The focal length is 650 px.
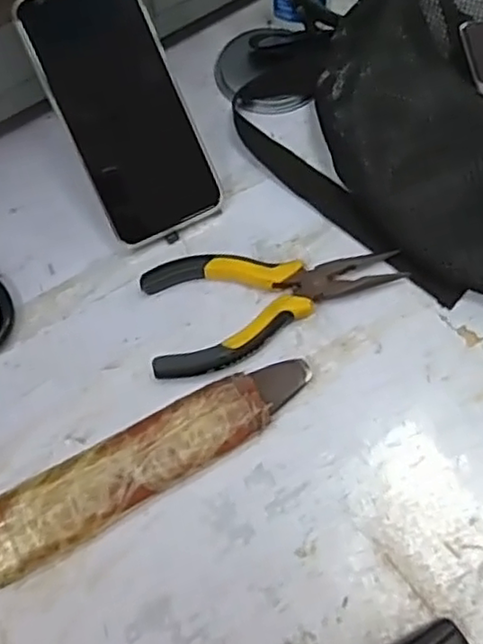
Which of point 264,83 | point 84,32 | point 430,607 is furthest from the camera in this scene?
point 264,83

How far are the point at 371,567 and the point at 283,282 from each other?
15.8cm

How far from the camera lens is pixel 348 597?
0.344m

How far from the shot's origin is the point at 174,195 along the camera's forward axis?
1.333 ft

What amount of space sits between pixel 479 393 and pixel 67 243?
269 millimetres

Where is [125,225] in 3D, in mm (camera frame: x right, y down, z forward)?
(-73, -61, 403)

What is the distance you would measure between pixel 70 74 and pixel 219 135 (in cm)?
11.1

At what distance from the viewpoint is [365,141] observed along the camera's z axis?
1.275ft

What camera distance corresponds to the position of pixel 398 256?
15.73 inches

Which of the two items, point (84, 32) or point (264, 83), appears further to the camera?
point (264, 83)

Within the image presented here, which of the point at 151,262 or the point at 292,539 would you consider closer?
the point at 292,539

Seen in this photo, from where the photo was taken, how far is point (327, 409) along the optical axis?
0.376 m

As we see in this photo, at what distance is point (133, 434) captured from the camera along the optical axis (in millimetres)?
359

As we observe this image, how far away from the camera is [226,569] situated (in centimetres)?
35.0

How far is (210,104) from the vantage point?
452 millimetres

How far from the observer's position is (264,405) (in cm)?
36.3

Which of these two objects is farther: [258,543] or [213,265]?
[213,265]

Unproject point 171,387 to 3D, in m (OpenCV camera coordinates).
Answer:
(-0.040, 0.036, 0.383)

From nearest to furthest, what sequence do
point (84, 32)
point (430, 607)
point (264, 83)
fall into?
point (430, 607) < point (84, 32) < point (264, 83)

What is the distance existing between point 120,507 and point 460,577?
0.174m

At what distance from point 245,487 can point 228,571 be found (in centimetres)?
4.1

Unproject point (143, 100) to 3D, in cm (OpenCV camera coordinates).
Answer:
(-6.2, -13.9, 39.2)

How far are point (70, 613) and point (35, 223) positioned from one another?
0.229 metres
